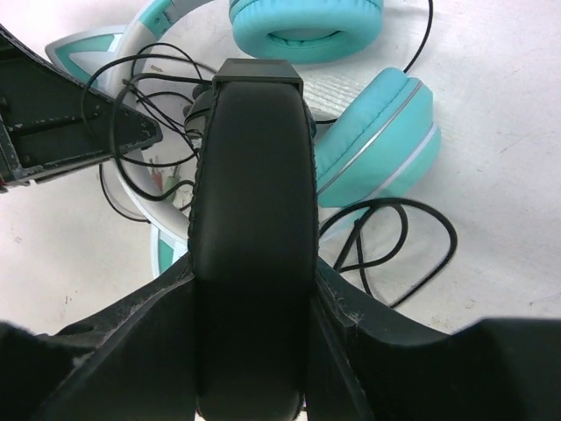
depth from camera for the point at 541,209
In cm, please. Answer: 25 cm
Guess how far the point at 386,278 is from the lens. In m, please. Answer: 0.28 m
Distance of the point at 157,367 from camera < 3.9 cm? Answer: no
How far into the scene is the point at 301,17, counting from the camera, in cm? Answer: 20 cm
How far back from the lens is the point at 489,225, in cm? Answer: 25 cm
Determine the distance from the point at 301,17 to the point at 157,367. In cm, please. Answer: 18 cm
